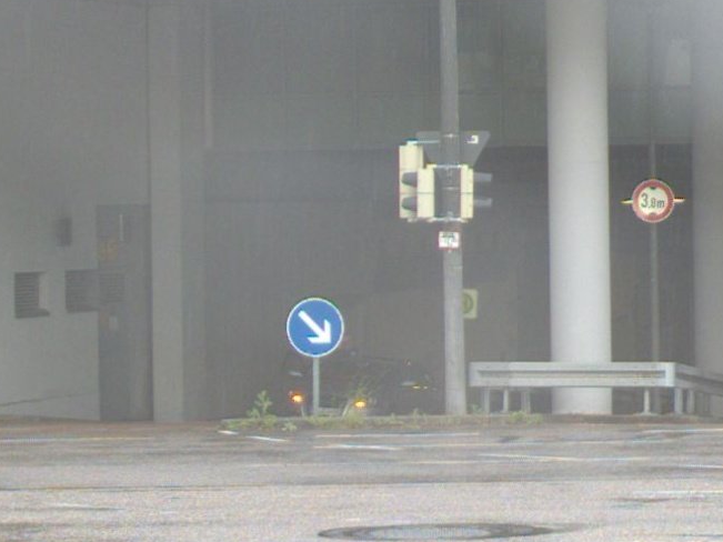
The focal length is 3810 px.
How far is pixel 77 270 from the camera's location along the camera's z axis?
2229 inches

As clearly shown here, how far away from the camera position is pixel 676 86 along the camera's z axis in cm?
5859

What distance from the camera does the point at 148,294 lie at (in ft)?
194

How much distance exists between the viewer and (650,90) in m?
58.7

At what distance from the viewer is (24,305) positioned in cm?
5480
